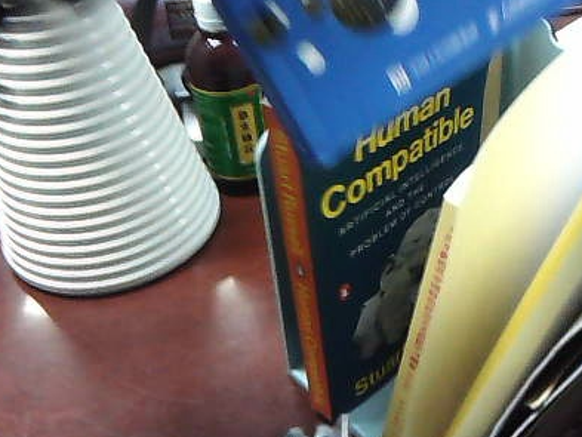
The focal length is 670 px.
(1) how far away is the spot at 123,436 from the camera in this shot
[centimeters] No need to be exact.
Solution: The spot at 123,436 sits about 44 cm away.
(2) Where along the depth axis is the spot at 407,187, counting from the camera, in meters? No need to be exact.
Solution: I'd say 0.35 m.
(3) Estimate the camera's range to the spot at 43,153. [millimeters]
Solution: 475 mm.
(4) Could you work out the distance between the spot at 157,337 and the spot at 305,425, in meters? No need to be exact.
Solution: Approximately 0.13 m.
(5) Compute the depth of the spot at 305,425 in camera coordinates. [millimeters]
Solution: It's about 423 mm away.
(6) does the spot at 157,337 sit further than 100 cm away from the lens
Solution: no
